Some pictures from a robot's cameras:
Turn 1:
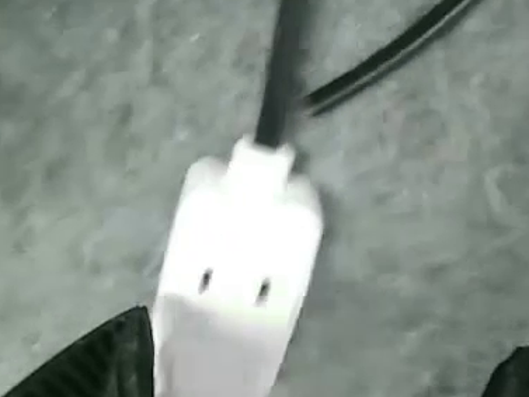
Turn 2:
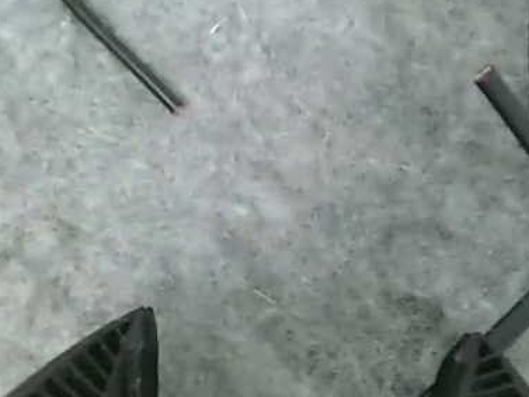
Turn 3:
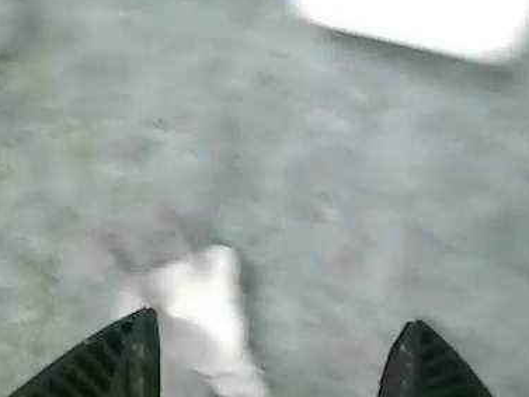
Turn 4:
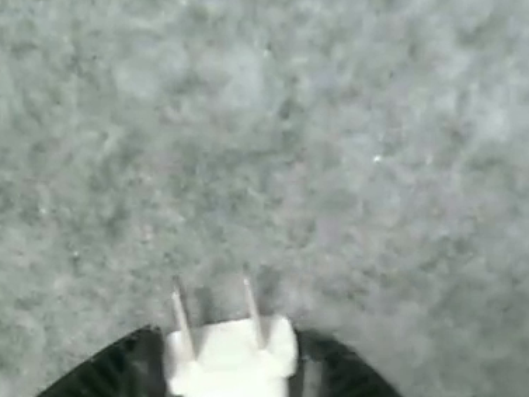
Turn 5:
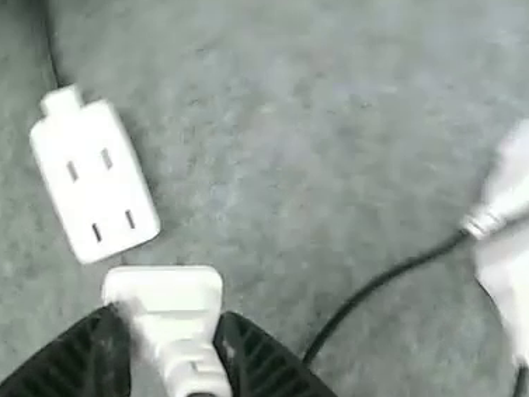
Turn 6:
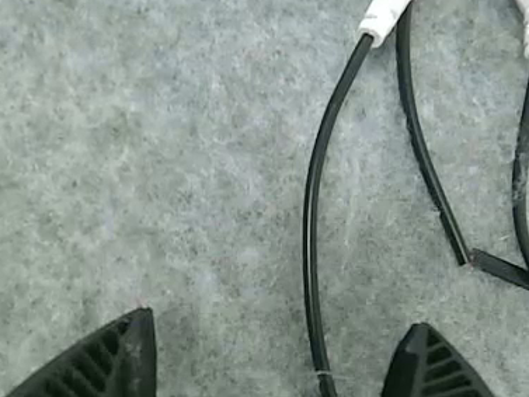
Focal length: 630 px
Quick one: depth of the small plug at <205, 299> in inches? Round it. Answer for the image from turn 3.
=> 5
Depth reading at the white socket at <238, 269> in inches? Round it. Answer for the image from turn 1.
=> 5
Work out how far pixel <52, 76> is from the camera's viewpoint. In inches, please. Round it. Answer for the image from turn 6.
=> 6
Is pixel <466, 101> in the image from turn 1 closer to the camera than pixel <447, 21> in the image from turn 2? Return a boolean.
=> true
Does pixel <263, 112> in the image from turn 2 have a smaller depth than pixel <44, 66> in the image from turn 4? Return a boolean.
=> false
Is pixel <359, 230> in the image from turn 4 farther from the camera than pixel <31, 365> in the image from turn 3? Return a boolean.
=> false
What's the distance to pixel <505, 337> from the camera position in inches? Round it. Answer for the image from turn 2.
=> 6
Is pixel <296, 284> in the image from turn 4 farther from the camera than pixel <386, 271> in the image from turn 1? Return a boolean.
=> false
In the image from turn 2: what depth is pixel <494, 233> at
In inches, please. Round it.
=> 6
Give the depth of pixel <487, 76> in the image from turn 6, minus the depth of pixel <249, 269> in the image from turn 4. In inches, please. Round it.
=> 3
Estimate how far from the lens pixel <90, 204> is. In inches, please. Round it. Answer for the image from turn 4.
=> 5
